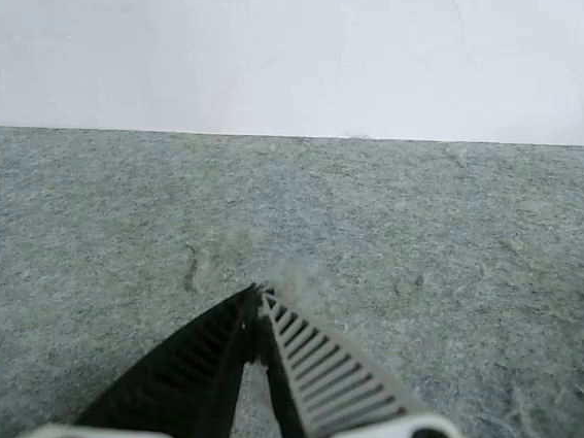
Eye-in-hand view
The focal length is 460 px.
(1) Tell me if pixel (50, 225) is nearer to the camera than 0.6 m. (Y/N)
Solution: Y
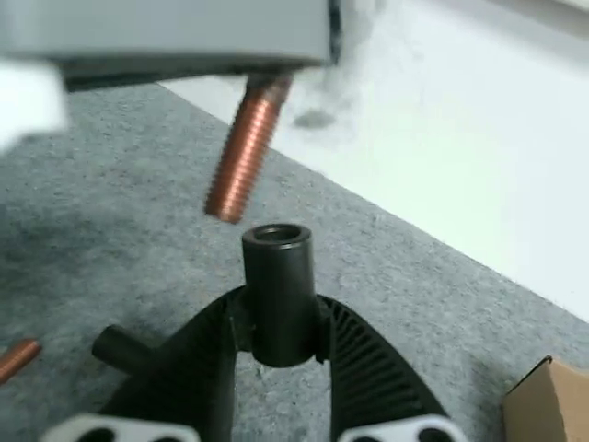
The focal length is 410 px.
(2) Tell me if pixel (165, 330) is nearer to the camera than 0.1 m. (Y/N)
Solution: N
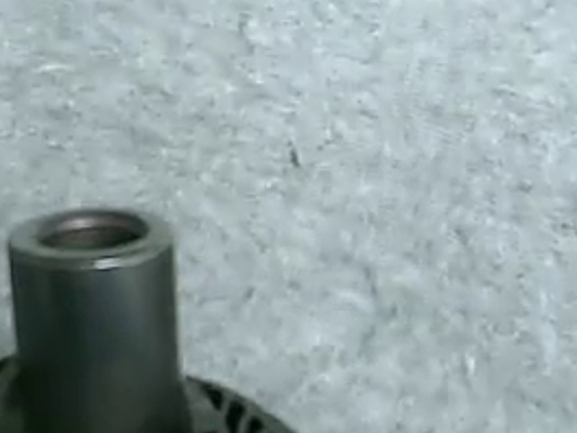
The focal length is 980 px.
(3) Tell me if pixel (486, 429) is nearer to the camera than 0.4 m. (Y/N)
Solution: Y
